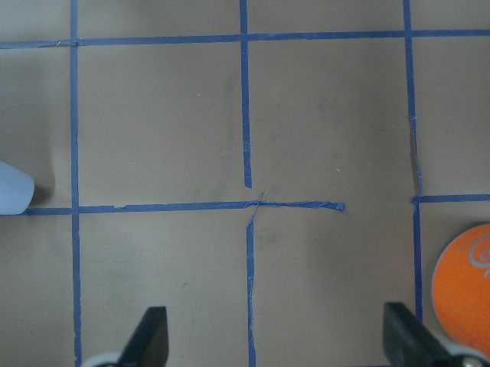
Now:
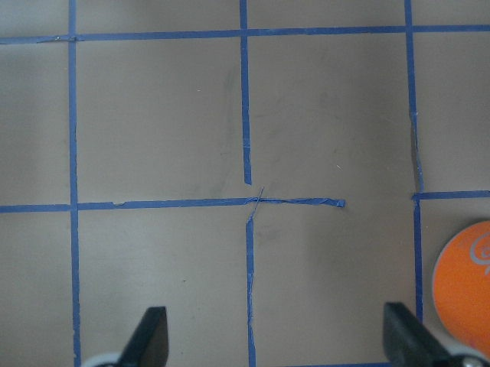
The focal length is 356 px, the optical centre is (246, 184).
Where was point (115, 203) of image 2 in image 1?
[116, 207]
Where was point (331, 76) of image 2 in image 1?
[331, 80]
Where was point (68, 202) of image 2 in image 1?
[69, 206]
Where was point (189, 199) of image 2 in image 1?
[190, 202]
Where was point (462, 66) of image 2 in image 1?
[461, 71]
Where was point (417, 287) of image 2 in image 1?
[417, 290]
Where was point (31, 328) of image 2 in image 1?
[32, 331]
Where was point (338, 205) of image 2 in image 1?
[337, 208]
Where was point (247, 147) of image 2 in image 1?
[247, 151]
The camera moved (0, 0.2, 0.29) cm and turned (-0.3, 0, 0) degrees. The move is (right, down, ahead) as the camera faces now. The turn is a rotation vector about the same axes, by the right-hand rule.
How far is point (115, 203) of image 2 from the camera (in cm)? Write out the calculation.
Same point in image 1: (116, 207)
Lens distortion: small
Without the rotation = (116, 207) rotated by (0.3, 0, 0) degrees = (116, 205)
Disparity in y = 205 - 203 = 2 px, too small to triangulate
Estimated depth ≈ 49.8 cm
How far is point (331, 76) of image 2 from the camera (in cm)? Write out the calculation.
Same point in image 1: (331, 80)
Lens distortion: small
Without the rotation = (331, 80) rotated by (0.3, 0, 0) degrees = (331, 78)
Disparity in y = 78 - 76 = 2 px, too small to triangulate
Estimated depth ≈ 50.4 cm
